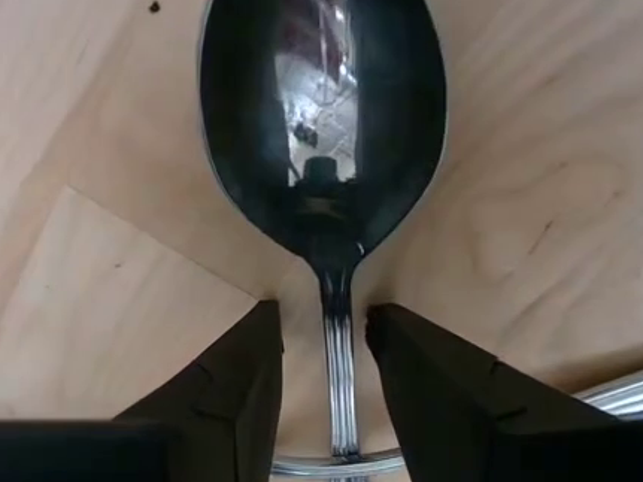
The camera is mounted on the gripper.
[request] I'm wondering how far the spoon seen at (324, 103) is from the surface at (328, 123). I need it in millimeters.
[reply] 3mm
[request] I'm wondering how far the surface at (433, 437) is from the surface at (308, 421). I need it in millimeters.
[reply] 50mm
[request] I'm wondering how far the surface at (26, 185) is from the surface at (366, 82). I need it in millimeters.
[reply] 70mm
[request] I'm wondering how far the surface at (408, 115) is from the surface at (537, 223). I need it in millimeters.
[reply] 33mm
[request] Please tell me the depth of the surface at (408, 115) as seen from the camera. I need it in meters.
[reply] 0.084m
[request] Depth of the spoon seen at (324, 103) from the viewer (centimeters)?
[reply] 8.3cm
